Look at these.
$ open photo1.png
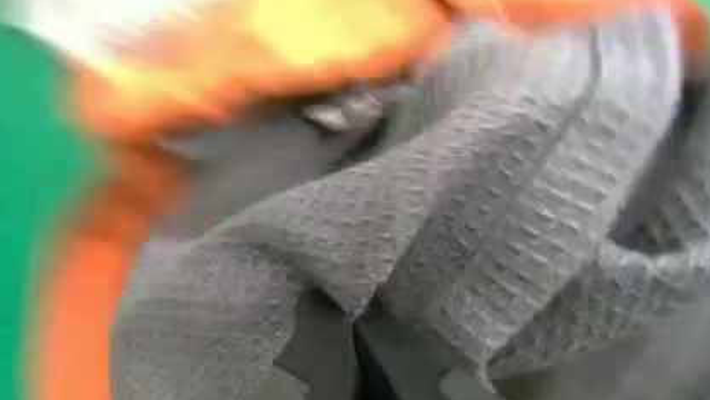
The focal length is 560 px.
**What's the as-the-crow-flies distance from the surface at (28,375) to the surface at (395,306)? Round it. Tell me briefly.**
Roughly 0.27 meters in a straight line.

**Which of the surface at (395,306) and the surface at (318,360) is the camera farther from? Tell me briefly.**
I think the surface at (395,306).

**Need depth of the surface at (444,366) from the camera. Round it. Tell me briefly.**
Somewhere near 0.07 meters.

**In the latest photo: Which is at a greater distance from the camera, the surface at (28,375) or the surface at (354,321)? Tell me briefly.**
Looks like the surface at (28,375).

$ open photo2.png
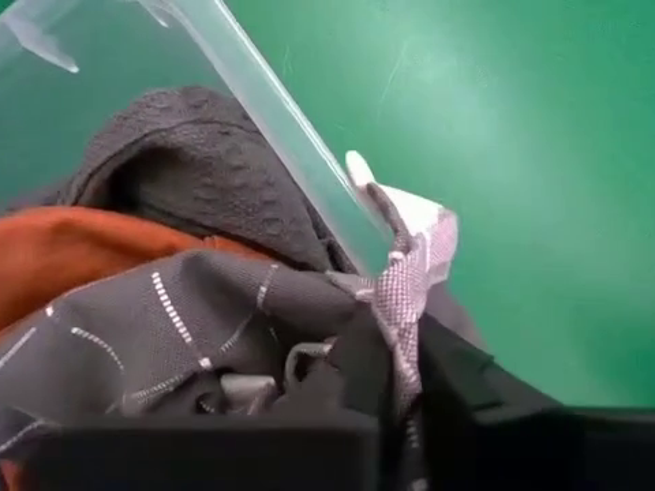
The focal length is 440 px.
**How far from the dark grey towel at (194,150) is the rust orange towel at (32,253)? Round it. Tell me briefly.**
~0.05 meters

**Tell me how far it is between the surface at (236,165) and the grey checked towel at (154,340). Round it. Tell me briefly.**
0.05 meters or so.

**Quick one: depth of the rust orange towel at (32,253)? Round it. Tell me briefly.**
The rust orange towel at (32,253) sits about 0.13 meters away.

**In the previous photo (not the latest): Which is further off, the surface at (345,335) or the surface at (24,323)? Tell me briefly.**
The surface at (24,323) is further.

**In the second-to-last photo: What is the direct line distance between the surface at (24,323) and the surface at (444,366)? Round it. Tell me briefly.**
Roughly 0.30 meters in a straight line.

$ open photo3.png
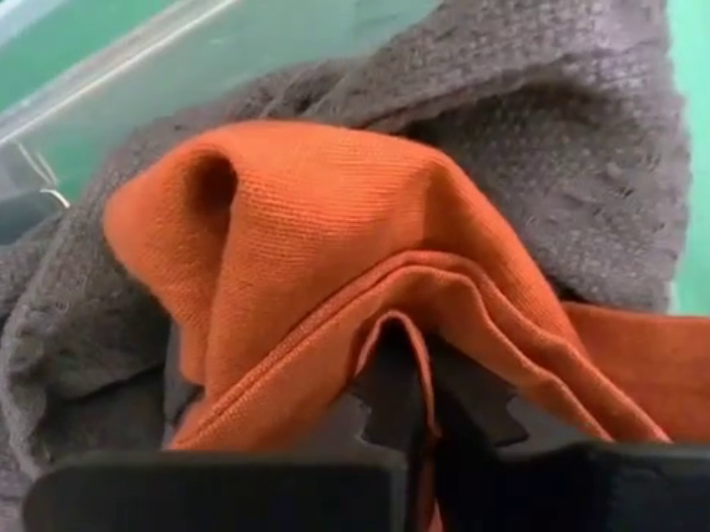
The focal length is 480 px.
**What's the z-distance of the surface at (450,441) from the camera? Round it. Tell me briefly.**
The depth is 0.07 meters.

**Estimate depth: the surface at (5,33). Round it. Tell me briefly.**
The depth is 0.22 meters.

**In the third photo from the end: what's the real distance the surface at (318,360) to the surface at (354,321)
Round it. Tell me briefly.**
I get 0.02 meters.

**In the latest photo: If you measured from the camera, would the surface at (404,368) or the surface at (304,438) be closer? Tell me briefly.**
That's the surface at (304,438).

